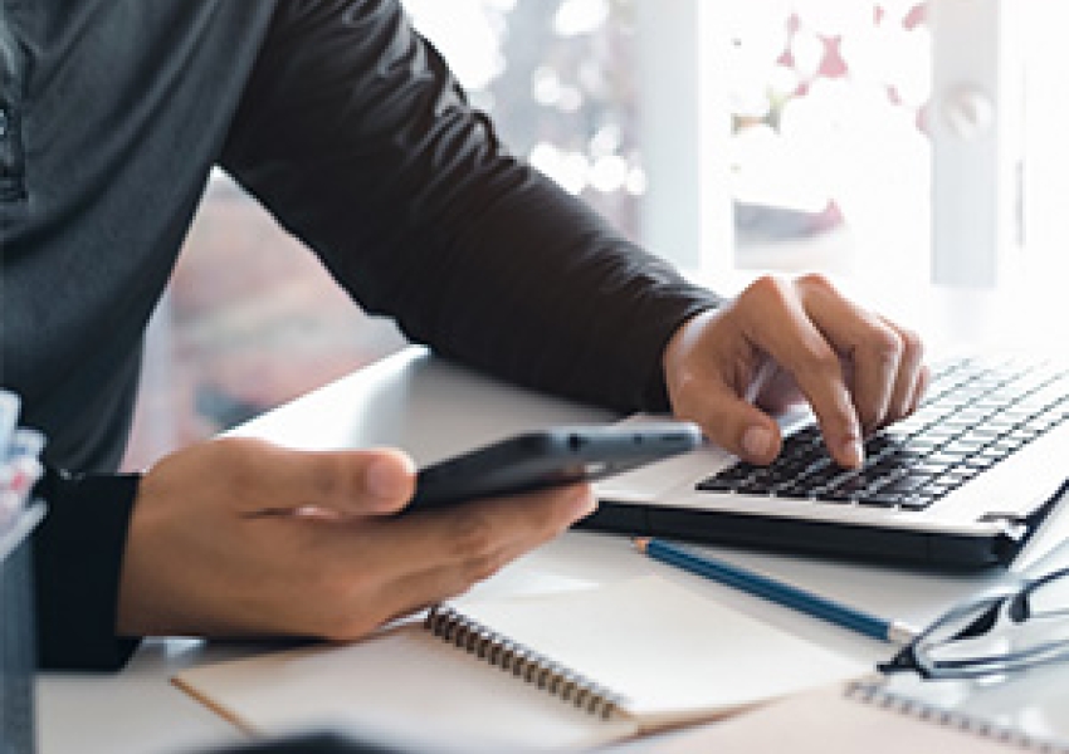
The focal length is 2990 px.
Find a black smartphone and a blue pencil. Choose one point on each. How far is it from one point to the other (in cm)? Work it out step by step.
Black smartphone: pixel (550, 461), depth ≈ 105.1 cm
Blue pencil: pixel (777, 591), depth ≈ 118.5 cm
Difference in the image plane ≈ 10.6 cm
Depth difference = 118.5 − 105.1 = 13.4 cm
Straight-line distance = √(difference in the image plane² + depth difference²) = √(10.6² + 13.4²) = 17.1 cm
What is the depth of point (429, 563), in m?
1.138
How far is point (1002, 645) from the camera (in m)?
1.130
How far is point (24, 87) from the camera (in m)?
1.469
